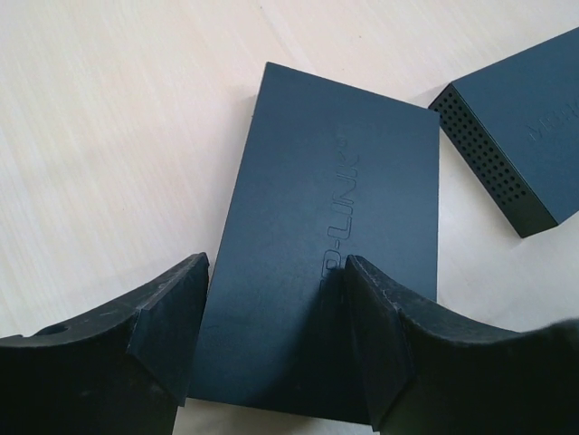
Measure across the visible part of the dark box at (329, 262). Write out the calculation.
True size ≈ 15.3 cm
Edges: (293, 413), (370, 94)
Apparent size = √((370 - 293)² + (413 - 94)²) = 328 px
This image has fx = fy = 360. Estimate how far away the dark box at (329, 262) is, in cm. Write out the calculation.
Distance from the camera = focal length × true size / apparent size = 360 × 15.3 / 328 = 16.8 cm
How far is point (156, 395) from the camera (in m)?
0.09
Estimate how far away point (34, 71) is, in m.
0.18
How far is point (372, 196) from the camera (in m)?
0.17
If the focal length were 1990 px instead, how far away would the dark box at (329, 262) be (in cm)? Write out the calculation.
Distance from the camera = focal length × true size / apparent size = 1990 × 15.3 / 328 = 92.8 cm
